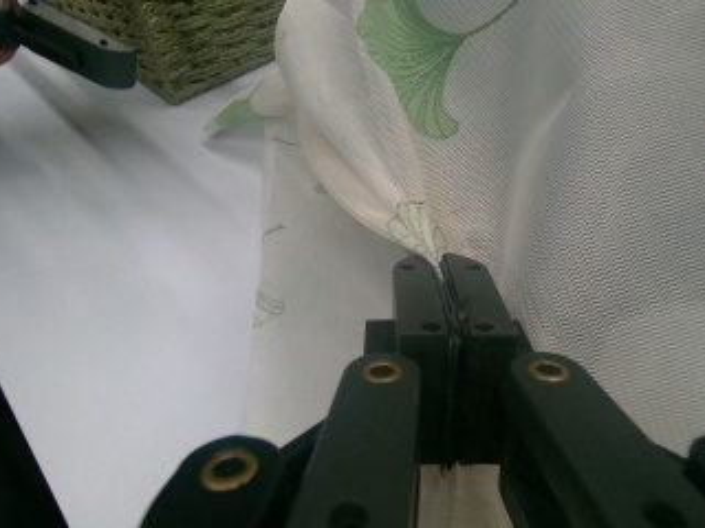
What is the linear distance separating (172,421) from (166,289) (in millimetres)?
70

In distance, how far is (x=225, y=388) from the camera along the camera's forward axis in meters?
0.21

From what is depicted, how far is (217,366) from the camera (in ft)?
0.71

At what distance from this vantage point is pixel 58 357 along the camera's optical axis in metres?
0.22

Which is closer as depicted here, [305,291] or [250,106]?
[305,291]

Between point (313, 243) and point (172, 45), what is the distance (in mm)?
179

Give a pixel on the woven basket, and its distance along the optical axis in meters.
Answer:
[208,36], 0.336 meters

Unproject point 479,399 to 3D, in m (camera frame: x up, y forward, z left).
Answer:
(-0.023, 0.079, -0.021)

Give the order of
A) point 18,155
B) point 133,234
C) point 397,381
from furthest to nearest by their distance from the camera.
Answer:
point 18,155 → point 133,234 → point 397,381

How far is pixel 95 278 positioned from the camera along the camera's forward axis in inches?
9.92

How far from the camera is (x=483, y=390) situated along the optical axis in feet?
0.26

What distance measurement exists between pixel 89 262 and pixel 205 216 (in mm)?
62

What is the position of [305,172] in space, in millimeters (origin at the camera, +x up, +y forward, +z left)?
(54, 288, 27)

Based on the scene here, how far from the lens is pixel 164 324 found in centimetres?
23.1

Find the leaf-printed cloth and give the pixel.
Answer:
(637, 144)

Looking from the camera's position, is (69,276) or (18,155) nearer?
(69,276)

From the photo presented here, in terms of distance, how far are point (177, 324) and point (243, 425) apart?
0.204 ft

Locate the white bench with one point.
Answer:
[95,251]

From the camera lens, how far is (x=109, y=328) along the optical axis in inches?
9.11

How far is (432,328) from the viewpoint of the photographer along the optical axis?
0.271ft
